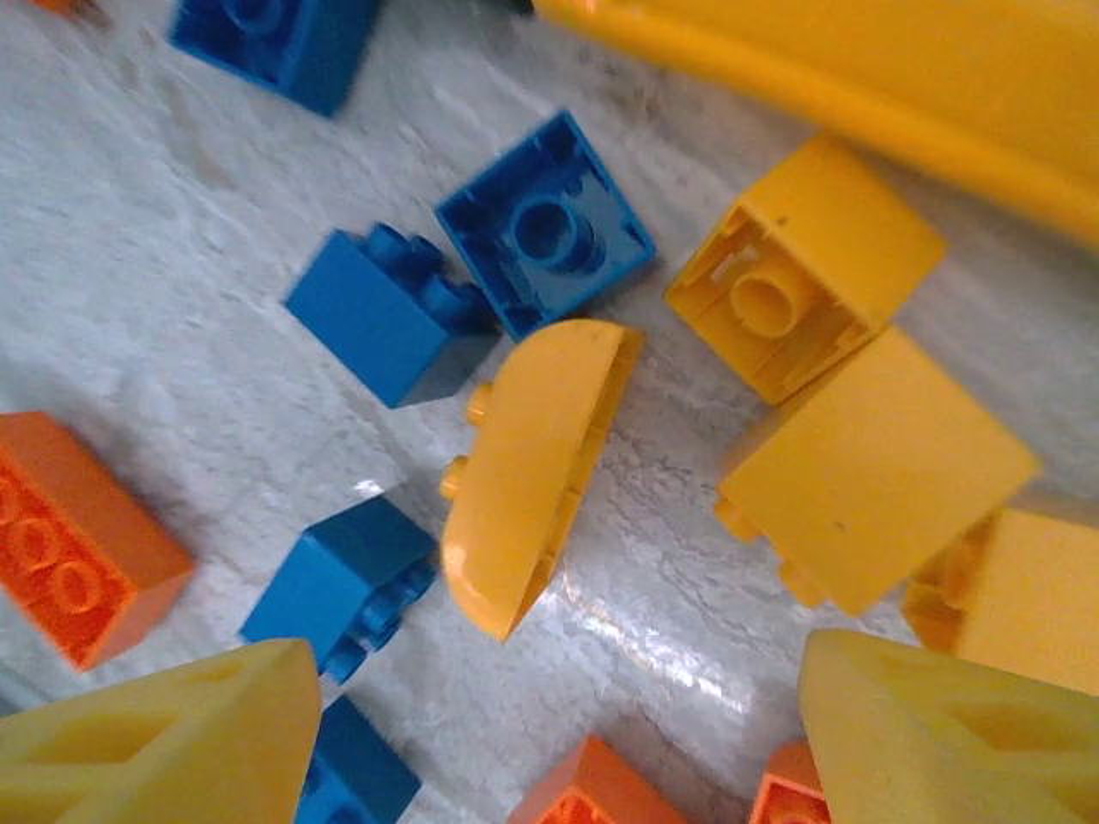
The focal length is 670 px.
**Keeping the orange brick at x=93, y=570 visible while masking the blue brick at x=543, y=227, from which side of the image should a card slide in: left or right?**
Right.

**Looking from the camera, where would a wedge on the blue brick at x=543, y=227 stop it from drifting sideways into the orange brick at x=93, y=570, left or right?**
Left.

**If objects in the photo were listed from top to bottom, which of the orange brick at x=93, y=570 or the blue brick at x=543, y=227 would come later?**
The orange brick.

